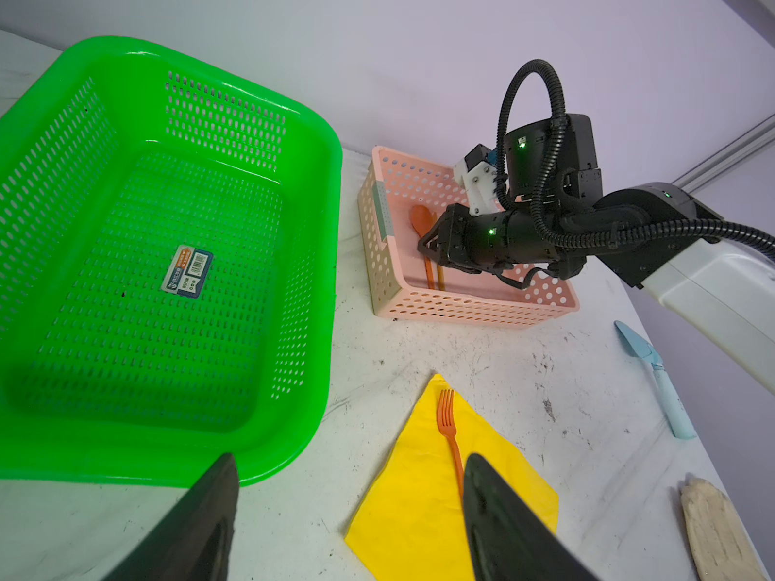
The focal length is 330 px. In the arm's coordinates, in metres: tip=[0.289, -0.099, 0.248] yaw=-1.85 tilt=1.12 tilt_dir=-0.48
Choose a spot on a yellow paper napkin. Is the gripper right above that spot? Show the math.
Yellow paper napkin: at (416, 504)
Going straight down, the gripper lands at: (245, 513)
Error right in the picture ≈ 0.162 m
Error up in the picture ≈ 0.008 m
Picture right, in the arm's axes = (cos(yaw), sin(yaw)) = (cos(-1.85), sin(-1.85)) = (-0.276, -0.961)
Picture up, in the arm's axes = (-sin(yaw), cos(yaw)) = (0.961, -0.276)
Move = error right × picture right + error up × picture up = 0.162 × (-0.276, -0.961) + 0.008 × (0.961, -0.276) = (-0.037, -0.158) m
Goal = tip + move = (0.289, -0.099) + (-0.037, -0.158) = (0.252, -0.257) m
Distance to move = √((-0.037)² + (-0.158)²) = 0.162 m
Lined up (within 0.02 m)? 0.162 ≥ 0.02, so no
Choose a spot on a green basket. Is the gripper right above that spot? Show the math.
Green basket: at (325, 151)
Going straight down, the gripper lands at: (245, 513)
Error right in the picture ≈ 0.022 m
Error up in the picture ≈ 0.328 m
Picture right, in the arm's axes = (cos(yaw), sin(yaw)) = (cos(-1.85), sin(-1.85)) = (-0.276, -0.961)
Picture up, in the arm's axes = (-sin(yaw), cos(yaw)) = (0.961, -0.276)
Move = error right × picture right + error up × picture up = 0.022 × (-0.276, -0.961) + 0.328 × (0.961, -0.276) = (0.309, -0.112) m
Goal = tip + move = (0.289, -0.099) + (0.309, -0.112) = (0.598, -0.211) m
Distance to move = √(0.309² + (-0.112)²) = 0.329 m
Lined up (within 0.02 m)? 0.329 ≥ 0.02, so no
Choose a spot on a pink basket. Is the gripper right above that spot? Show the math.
Pink basket: at (451, 307)
Going straight down, the gripper lands at: (245, 513)
Error right in the picture ≈ 0.207 m
Error up in the picture ≈ 0.199 m
Picture right, in the arm's axes = (cos(yaw), sin(yaw)) = (cos(-1.85), sin(-1.85)) = (-0.276, -0.961)
Picture up, in the arm's axes = (-sin(yaw), cos(yaw)) = (0.961, -0.276)
Move = error right × picture right + error up × picture up = 0.207 × (-0.276, -0.961) + 0.199 × (0.961, -0.276) = (0.134, -0.254) m
Goal = tip + move = (0.289, -0.099) + (0.134, -0.254) = (0.423, -0.353) m
Distance to move = √(0.134² + (-0.254)²) = 0.287 m
Lined up (within 0.02 m)? 0.287 ≥ 0.02, so no
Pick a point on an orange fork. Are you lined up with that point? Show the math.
Orange fork: at (449, 428)
Going straight down, the gripper lands at: (245, 513)
Error right in the picture ≈ 0.210 m
Error up in the picture ≈ 0.076 m
Picture right, in the arm's axes = (cos(yaw), sin(yaw)) = (cos(-1.85), sin(-1.85)) = (-0.276, -0.961)
Picture up, in the arm's axes = (-sin(yaw), cos(yaw)) = (0.961, -0.276)
Move = error right × picture right + error up × picture up = 0.210 × (-0.276, -0.961) + 0.076 × (0.961, -0.276) = (0.015, -0.223) m
Goal = tip + move = (0.289, -0.099) + (0.015, -0.223) = (0.304, -0.322) m
Distance to move = √(0.015² + (-0.223)²) = 0.224 m
Lined up (within 0.02 m)? 0.224 ≥ 0.02, so no
